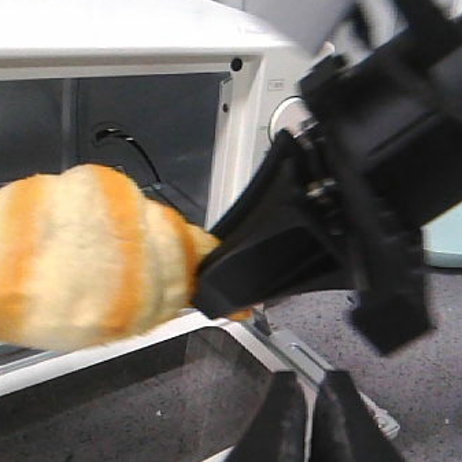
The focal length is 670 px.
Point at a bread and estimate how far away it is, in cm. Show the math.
Location: (39, 255)
Edge pixels: (45, 174), (45, 348)
Span in the image = 348 - 174 = 174 px
True span: about 6.3 cm
Distance = focal length * true span / span in the image = 670 * 6.3 / 174 = 24.3 cm
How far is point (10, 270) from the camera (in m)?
0.230
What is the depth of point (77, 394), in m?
0.400
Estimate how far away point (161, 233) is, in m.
0.253
